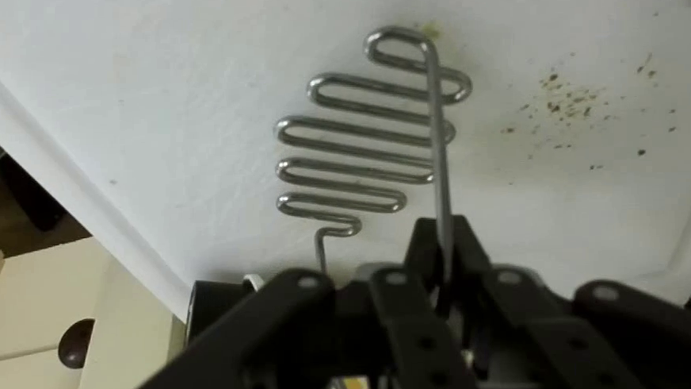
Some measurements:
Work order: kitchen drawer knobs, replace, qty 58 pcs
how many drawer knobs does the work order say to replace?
The work order says to replace 58 pcs.

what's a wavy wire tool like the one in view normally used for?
mashing soft food, like potatoes

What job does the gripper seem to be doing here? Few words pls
handling a wavy metal kitchen tool

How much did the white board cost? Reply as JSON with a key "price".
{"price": "can't tell from the photo"}

Now find how far the spot at pixel (165,68) is from the spot at pixel (492,237). In centimetres, please. Round it. Just the number.
17

Is the white board at (196,64) nearer to the point the photo was taken from than the spot at pixel (417,361)? True or false?
false

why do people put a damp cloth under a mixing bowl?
It keeps the bowl from sliding around while you stir.

